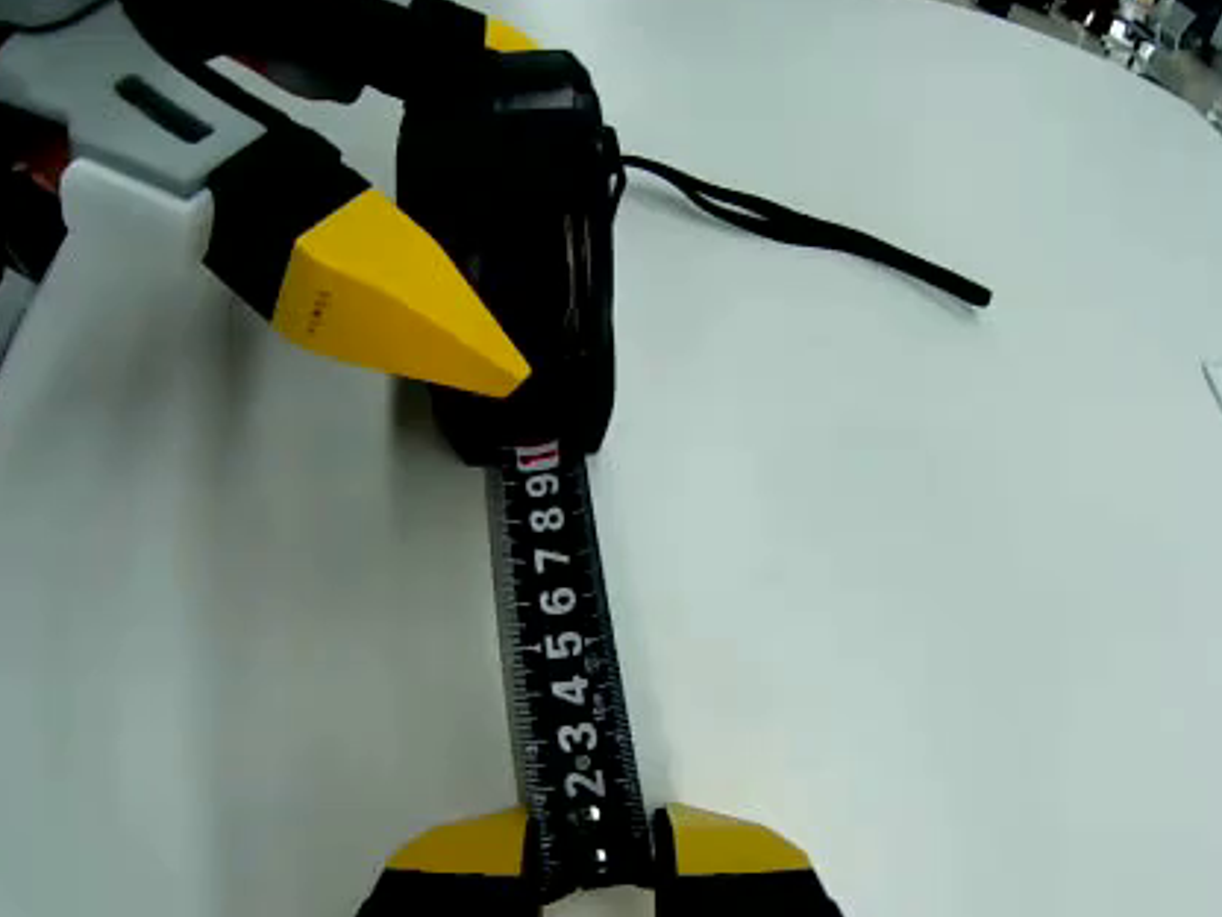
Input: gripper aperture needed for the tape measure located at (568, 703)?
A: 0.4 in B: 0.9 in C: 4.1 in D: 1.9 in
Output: B
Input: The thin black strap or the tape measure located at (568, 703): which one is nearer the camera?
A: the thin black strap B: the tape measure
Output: B
